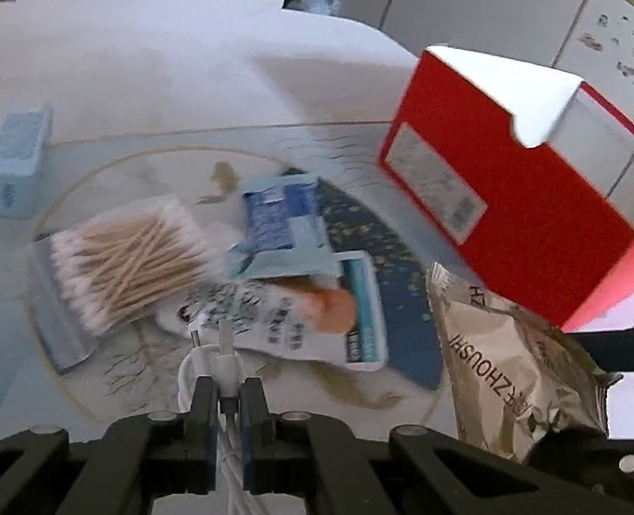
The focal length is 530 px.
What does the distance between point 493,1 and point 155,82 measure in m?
2.150

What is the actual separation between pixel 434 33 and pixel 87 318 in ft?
8.333

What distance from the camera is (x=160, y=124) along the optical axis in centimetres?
37.8

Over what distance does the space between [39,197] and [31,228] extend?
2.8cm

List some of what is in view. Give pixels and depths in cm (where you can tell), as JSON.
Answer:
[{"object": "light blue small box", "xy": [16, 163], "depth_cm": 25.6}, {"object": "printed food pouch", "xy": [290, 320], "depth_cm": 27.1}, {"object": "coiled white cable", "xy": [222, 359]}, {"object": "red open box", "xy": [538, 188], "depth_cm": 32.1}, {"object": "blue packet", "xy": [279, 217], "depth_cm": 30.9}]

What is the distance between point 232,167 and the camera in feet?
1.206

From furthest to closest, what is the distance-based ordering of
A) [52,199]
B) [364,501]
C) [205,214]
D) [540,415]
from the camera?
1. [205,214]
2. [52,199]
3. [540,415]
4. [364,501]

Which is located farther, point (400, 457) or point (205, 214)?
point (205, 214)

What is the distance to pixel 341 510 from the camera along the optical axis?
0.223 feet

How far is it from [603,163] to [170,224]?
1.591 ft

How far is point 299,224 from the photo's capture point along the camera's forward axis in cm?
30.2

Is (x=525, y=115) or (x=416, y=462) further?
(x=525, y=115)

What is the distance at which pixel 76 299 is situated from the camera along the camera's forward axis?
23.1 cm

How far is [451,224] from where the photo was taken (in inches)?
15.16

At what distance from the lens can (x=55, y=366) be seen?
0.705 feet

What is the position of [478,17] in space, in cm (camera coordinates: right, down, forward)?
(76.7, -107.4, 217.2)

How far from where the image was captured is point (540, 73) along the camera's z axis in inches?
18.59

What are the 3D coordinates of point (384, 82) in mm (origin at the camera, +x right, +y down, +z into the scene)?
(81, -198, 583)
